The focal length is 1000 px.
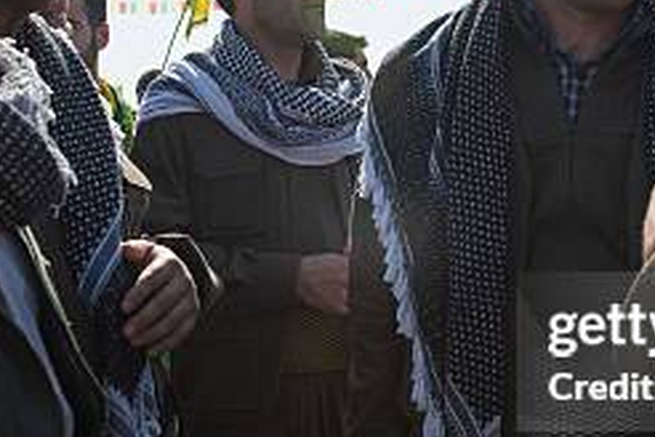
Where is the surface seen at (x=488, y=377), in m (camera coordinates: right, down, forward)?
(0.43, 0.42, 2.66)

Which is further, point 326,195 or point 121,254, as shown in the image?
point 326,195

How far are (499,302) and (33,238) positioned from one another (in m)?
1.20

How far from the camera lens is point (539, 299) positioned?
8.81 ft

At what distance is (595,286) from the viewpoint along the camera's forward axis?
8.63ft

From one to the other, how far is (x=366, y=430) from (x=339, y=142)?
159 cm

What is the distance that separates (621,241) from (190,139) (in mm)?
1985

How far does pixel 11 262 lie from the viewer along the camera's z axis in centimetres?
202

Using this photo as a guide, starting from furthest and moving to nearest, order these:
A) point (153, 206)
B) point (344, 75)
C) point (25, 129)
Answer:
point (344, 75) → point (153, 206) → point (25, 129)

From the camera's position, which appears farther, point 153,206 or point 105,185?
point 153,206

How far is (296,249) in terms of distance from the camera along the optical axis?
13.3 ft

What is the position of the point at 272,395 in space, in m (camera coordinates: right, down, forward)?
(-0.20, 0.67, 3.86)

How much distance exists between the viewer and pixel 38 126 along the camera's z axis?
2.07 meters

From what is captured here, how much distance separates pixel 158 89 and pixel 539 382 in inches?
87.7

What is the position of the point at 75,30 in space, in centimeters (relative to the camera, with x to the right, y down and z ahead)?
(-150, -112, 596)

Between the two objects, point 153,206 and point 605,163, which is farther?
point 153,206

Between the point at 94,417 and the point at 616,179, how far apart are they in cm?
150

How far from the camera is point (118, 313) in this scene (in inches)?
99.7

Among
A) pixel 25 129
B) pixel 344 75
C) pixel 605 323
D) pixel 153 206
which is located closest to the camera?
pixel 25 129

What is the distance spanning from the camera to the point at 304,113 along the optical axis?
417cm

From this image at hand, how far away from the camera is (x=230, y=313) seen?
3832 millimetres

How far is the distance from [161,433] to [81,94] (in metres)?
1.00

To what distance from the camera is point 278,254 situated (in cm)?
391
